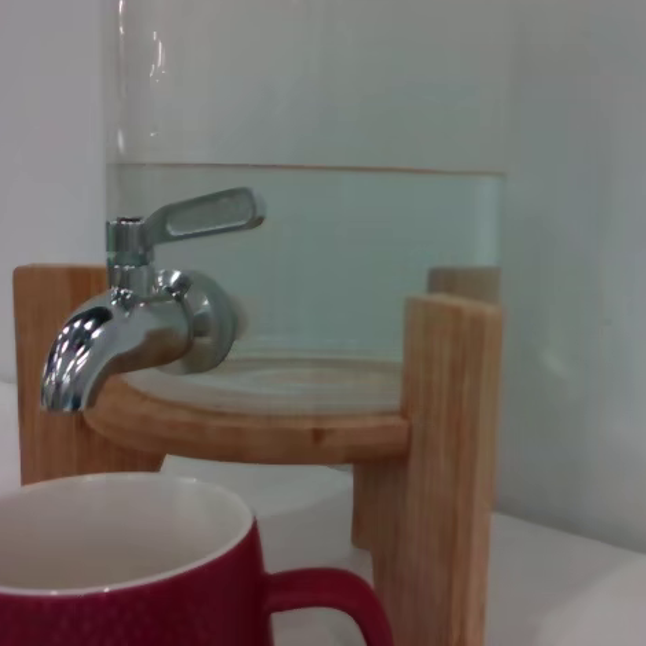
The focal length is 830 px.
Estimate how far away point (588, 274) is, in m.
0.418
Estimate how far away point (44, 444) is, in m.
0.319
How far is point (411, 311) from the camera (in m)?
0.260
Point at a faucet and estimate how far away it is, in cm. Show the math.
Pixel: (169, 318)
Edges: (108, 281), (234, 338)
Span in pixels = √((234 − 108)² + (338 − 281)²) = 138 px
True span ≈ 4.2 cm
Depth = focal length × true span / span in pixels = 830 × 4.2 / 138 = 25.3 cm
